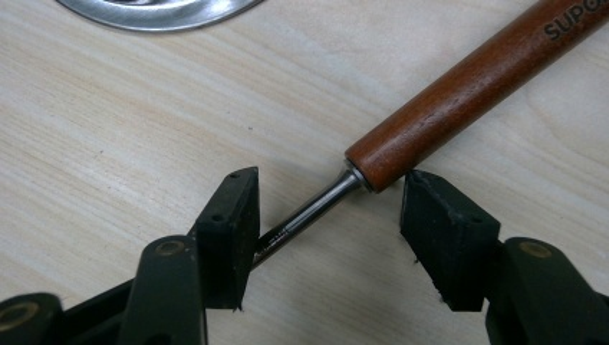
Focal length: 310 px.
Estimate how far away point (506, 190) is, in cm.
11.1
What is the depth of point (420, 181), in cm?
8.4
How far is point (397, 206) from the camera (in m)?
0.11
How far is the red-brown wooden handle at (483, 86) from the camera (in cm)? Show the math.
Physical span ≈ 1.4 cm
Endpoints: (464, 61), (496, 103)
Span in the image = √((496 - 464)² + (103 - 61)²) = 53 px
Depth = focal length · physical span / span in the image = 310 · 1.4 / 53 = 8.2 cm
